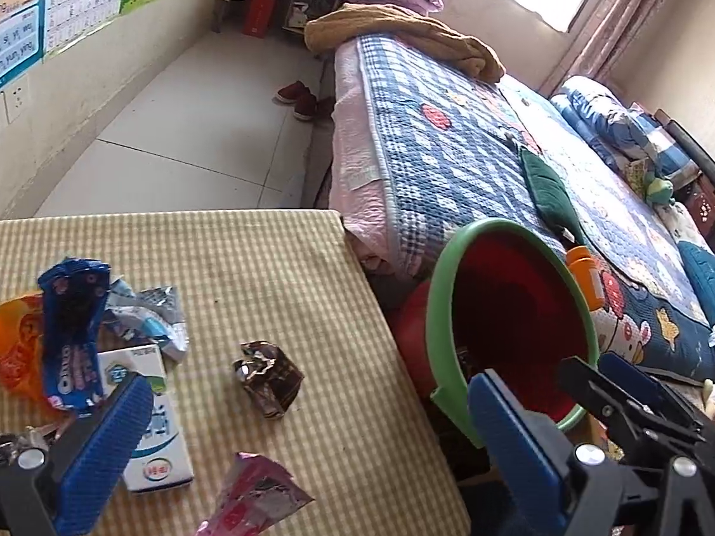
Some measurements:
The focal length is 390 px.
the small dark wrapper at (267, 375)_width (centimeters): 6.6
the small dark wrapper at (267, 375) camera distance (centimeters): 31.5
